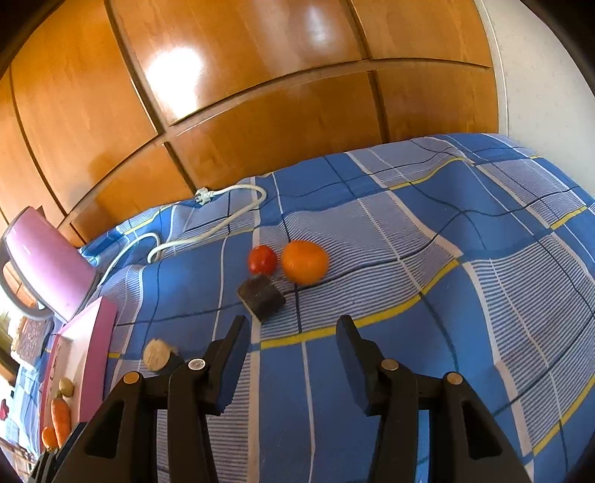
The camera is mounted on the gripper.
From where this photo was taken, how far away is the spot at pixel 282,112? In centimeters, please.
33.5
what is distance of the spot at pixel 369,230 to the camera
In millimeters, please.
218
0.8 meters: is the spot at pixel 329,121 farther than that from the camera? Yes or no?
No.
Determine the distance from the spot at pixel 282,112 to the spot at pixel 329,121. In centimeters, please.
8.5
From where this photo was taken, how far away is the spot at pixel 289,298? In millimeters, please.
192
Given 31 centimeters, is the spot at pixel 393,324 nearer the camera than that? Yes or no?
Yes.
